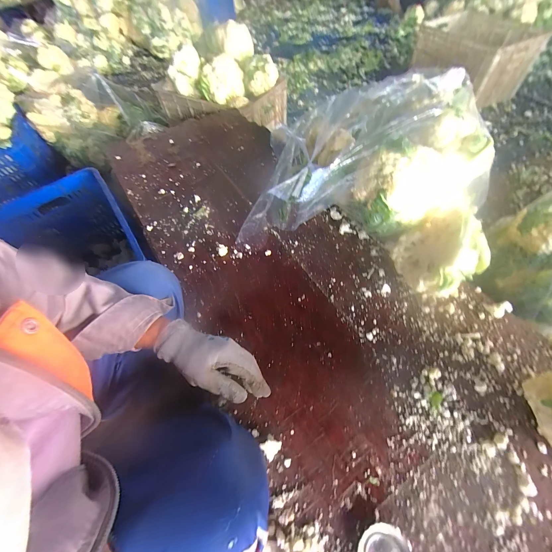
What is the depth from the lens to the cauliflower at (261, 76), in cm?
102.0
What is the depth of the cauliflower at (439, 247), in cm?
46.6
